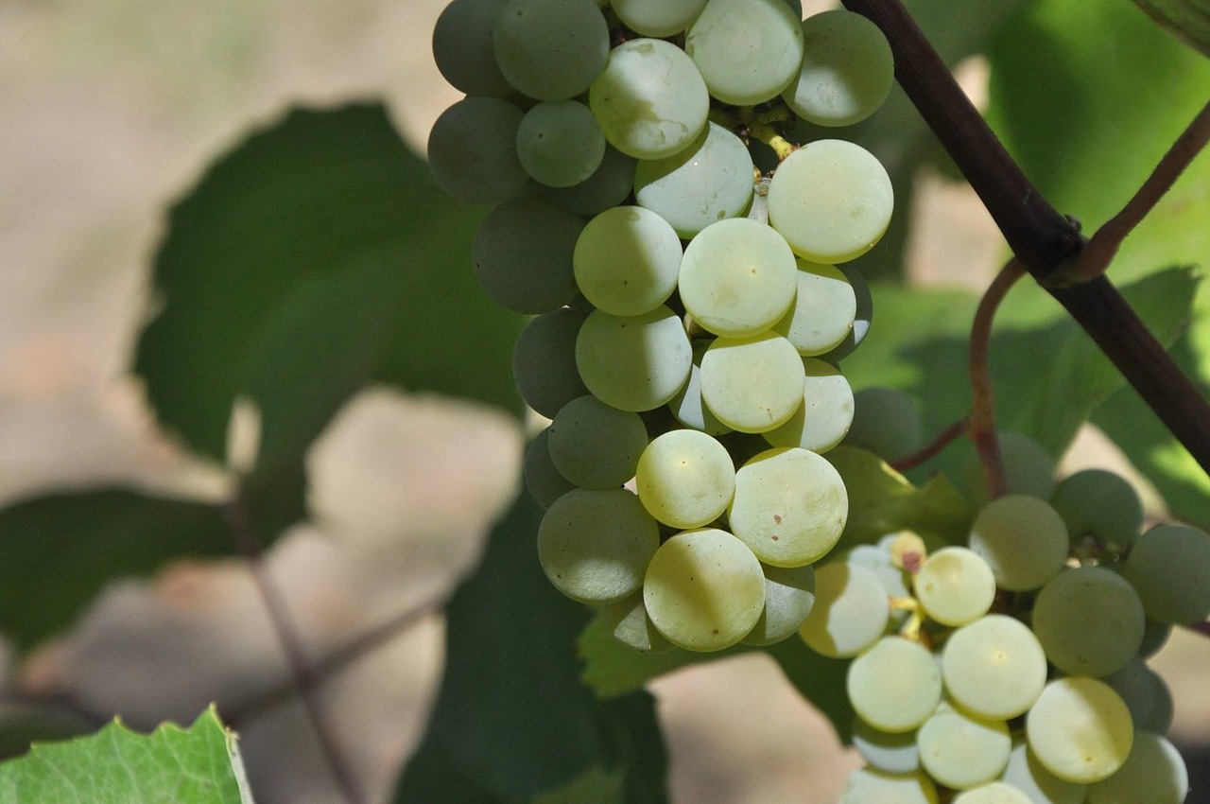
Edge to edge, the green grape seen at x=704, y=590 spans 15 mm.
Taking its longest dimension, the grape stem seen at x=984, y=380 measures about 35 mm.
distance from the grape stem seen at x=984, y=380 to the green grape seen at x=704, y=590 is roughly 67 mm
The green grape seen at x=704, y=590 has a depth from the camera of 200 mm.
